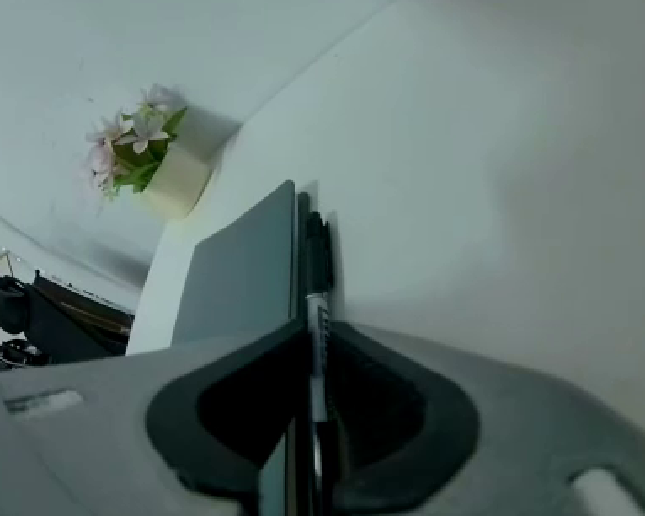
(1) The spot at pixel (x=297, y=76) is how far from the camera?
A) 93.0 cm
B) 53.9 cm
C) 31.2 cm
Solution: C)
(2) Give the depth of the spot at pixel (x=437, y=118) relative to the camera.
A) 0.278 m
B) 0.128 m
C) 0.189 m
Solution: B)
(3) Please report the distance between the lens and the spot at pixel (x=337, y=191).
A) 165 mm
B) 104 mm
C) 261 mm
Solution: A)
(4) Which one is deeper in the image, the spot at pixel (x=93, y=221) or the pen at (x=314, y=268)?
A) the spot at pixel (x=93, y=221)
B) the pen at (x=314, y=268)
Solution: A)
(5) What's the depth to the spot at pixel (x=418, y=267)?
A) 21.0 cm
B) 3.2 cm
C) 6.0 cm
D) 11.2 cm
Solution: D)
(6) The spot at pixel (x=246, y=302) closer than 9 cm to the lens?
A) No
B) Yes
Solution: A)
